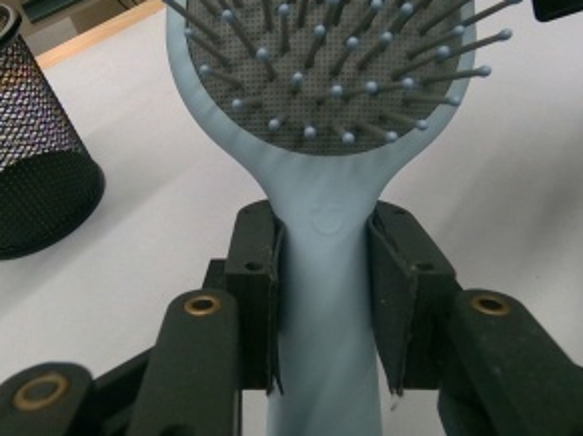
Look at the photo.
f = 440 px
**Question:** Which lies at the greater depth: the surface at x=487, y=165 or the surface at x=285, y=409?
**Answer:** The surface at x=487, y=165

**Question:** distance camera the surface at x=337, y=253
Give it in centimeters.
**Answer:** Roughly 9.1 centimeters

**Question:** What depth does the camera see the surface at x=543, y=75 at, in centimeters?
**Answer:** Roughly 27.4 centimeters

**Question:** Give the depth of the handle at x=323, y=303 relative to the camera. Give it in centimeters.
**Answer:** Roughly 9.0 centimeters

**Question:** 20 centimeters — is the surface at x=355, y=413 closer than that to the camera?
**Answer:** Yes

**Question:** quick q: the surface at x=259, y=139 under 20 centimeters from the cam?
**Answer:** Yes

